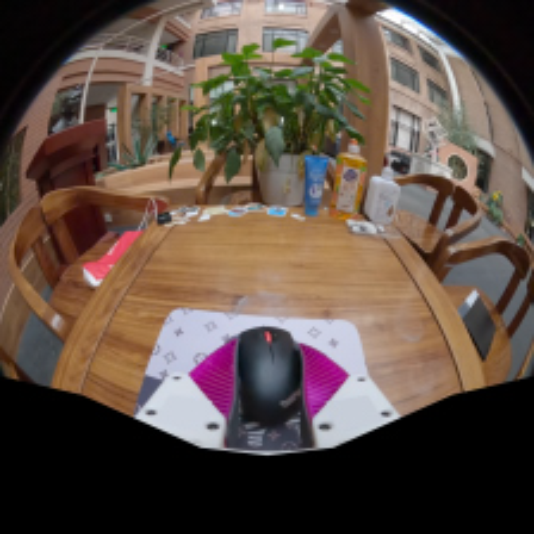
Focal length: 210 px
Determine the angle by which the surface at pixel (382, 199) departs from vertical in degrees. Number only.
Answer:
1
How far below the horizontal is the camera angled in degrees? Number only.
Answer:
38
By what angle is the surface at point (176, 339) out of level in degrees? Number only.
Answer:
1
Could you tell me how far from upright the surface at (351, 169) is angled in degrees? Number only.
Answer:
2
